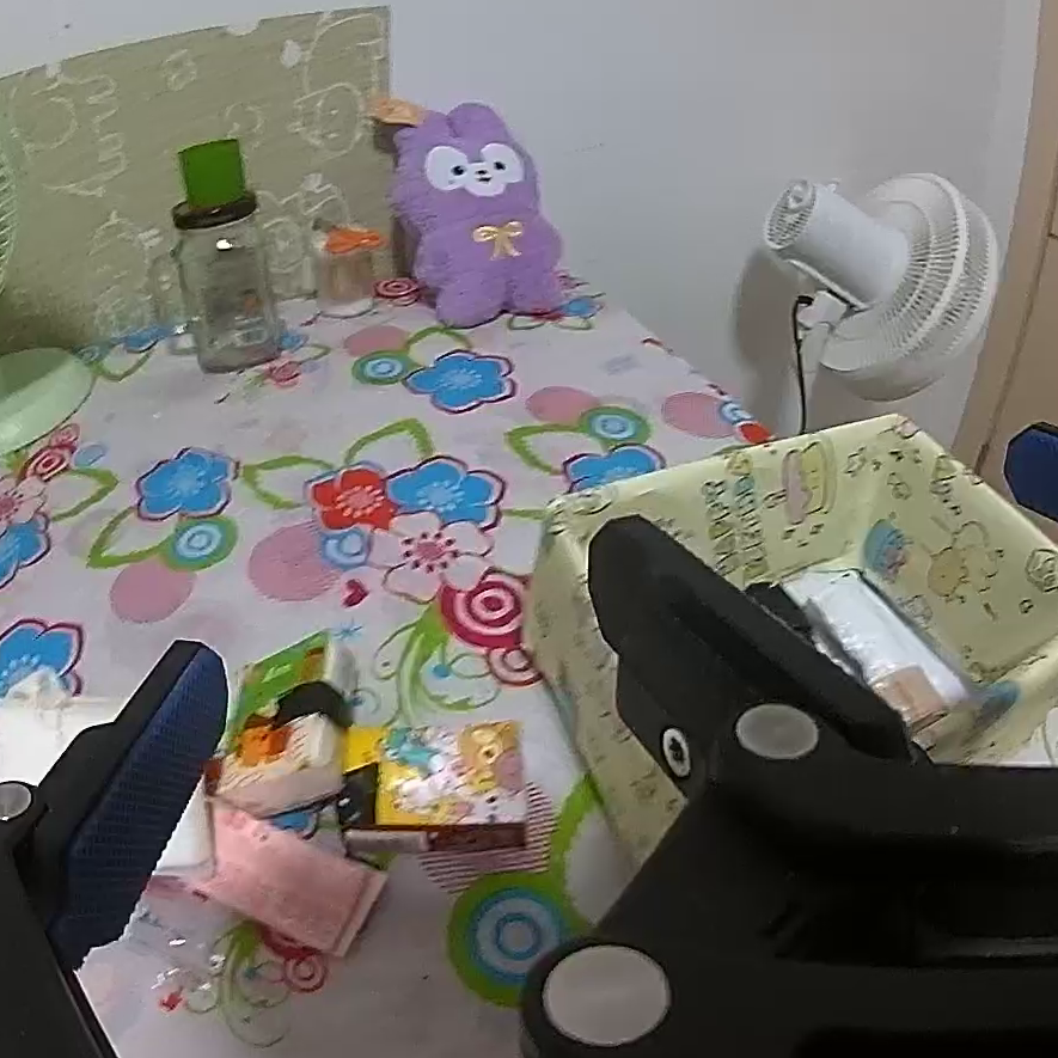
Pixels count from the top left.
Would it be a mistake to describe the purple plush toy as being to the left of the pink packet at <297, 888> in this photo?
yes
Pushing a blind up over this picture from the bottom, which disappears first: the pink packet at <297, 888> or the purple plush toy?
the pink packet
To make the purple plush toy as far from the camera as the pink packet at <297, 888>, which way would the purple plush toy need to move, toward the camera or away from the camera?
toward the camera
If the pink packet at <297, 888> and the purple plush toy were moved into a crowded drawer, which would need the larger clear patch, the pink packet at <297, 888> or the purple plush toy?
the purple plush toy
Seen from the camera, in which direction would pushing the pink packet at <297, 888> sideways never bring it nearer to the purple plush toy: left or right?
left
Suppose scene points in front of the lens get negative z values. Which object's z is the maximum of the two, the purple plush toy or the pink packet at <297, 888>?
the pink packet
